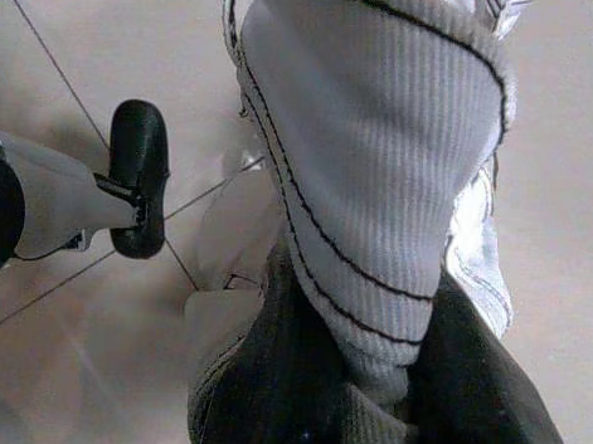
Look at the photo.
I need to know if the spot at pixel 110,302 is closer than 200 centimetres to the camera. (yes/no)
yes
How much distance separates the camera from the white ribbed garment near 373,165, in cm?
5.7 centimetres
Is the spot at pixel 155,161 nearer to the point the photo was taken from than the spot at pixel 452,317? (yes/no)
no
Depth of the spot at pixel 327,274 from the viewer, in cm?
6.2 centimetres
